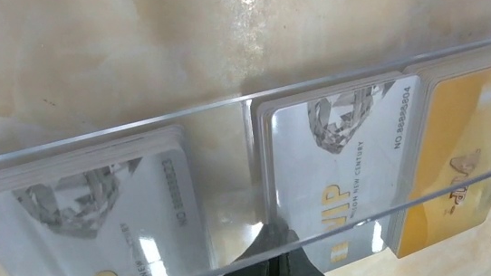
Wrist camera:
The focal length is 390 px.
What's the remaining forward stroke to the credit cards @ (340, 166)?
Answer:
about 1.3 centimetres
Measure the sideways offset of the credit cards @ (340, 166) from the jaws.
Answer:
right: 2.2 centimetres
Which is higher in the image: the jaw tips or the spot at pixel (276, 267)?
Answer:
the jaw tips
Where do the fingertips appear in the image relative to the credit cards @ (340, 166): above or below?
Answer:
below
